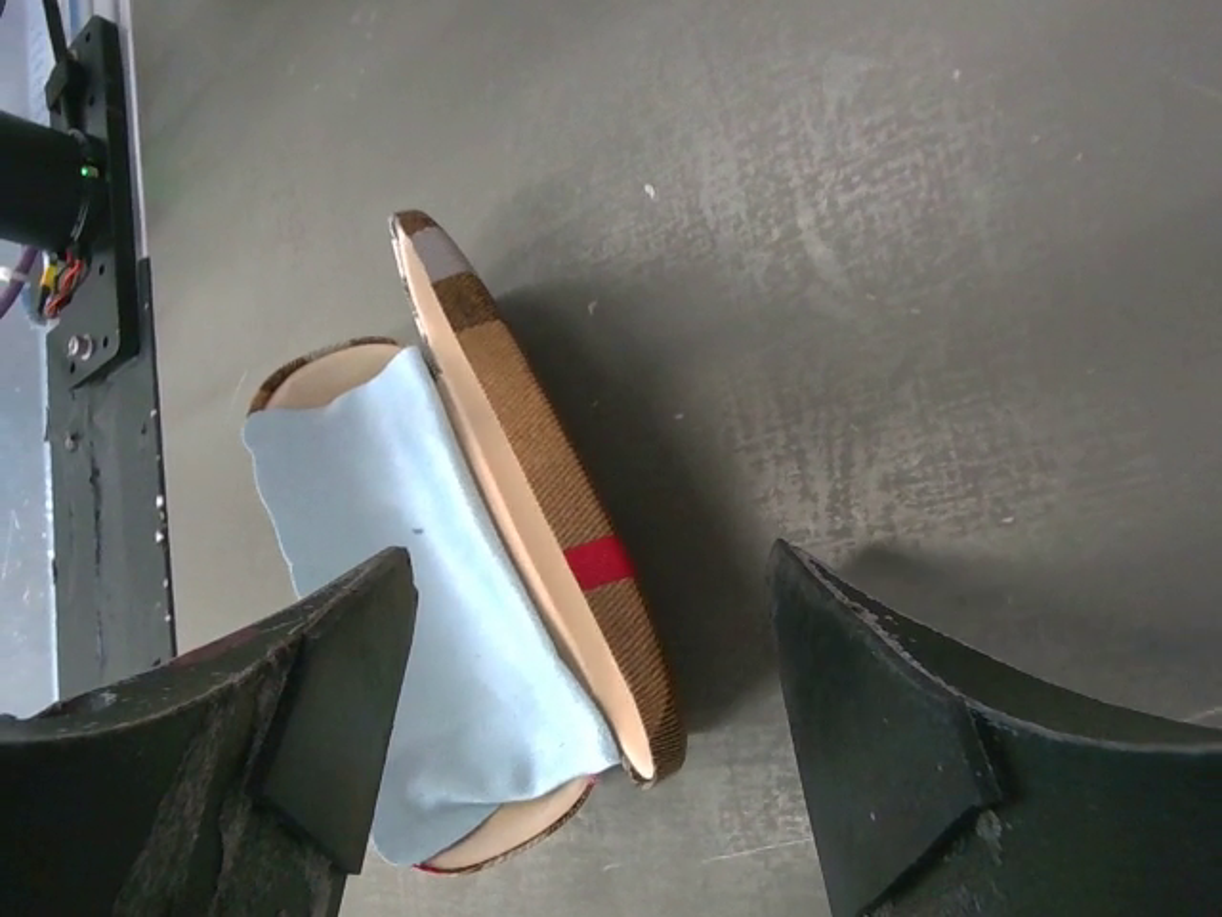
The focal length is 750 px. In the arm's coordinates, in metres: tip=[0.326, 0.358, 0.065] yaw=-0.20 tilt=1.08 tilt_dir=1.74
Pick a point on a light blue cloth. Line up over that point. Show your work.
Light blue cloth: pixel (363, 476)
Where the gripper would land: (598, 566)
Gap right in the image ~ -0.106 m
Gap up in the image ~ 0.023 m
Image right, in the arm's axes = (cos(yaw), sin(yaw)) = (cos(-0.20), sin(-0.20)) = (0.980, -0.199)
Image up, in the arm's axes = (-sin(yaw), cos(yaw)) = (0.199, 0.980)
Move = gap right * image right + gap up * image up = -0.106 * (0.980, -0.199) + 0.023 * (0.199, 0.980) = (-0.099, 0.044) m
Goal = tip + move = (0.326, 0.358) + (-0.099, 0.044) = (0.227, 0.402) m
Length of the move = sqrt((-0.099)**2 + 0.044**2) = 0.108 m
Lined up already (within 0.02 m)? 0.108 >= 0.02, so no
